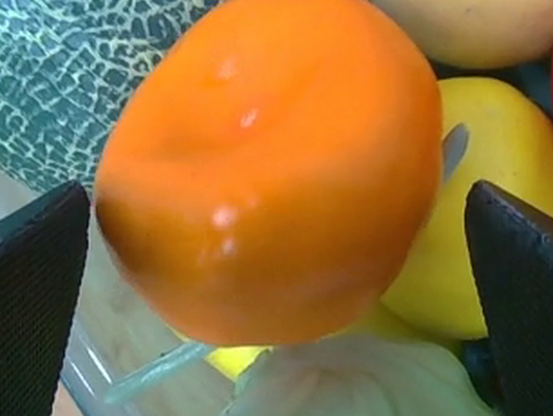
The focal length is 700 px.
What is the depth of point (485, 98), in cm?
19.1
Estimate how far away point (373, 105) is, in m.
0.140
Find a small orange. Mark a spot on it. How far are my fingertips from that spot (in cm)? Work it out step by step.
Where the fingertips would meet: pixel (277, 205), depth ≈ 14.9 cm
Small orange: pixel (268, 176), depth ≈ 13.1 cm
Forward = object depth − fingertip depth = 13.1 − 14.9 = -1.8 cm
Right of the fingertips ≈ -0.2 cm
Down from the fingertips ≈ -0.8 cm
Straight-line distance = √(forward² + right² + down²) = √((-1.8)² + (-0.2)² + (-0.8)²) = 2.0 cm
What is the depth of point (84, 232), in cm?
14.5
